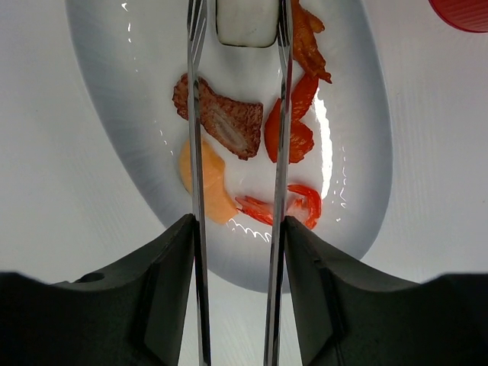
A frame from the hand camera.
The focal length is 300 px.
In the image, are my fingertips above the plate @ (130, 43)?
no
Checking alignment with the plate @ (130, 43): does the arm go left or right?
left
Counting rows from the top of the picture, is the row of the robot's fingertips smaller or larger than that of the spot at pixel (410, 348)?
smaller
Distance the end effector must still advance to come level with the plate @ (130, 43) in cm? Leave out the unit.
13.2
